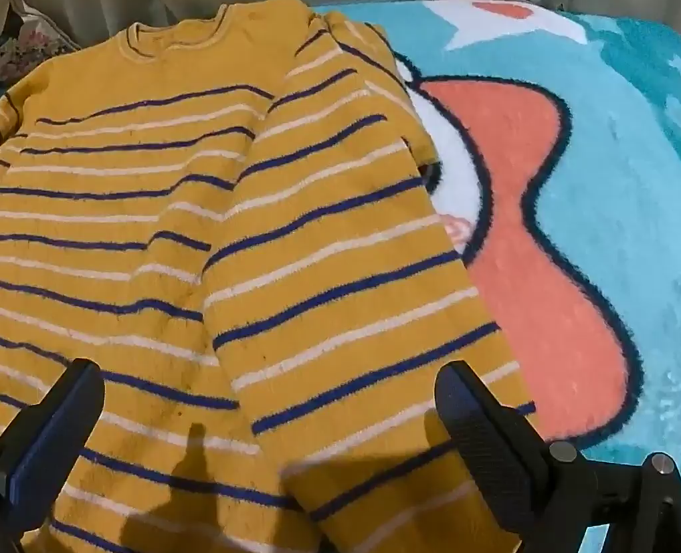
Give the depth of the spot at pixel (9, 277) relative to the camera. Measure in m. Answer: about 0.219 meters
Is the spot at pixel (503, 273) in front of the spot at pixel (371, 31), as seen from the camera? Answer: yes
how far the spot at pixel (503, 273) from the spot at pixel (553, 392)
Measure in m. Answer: about 0.066 meters
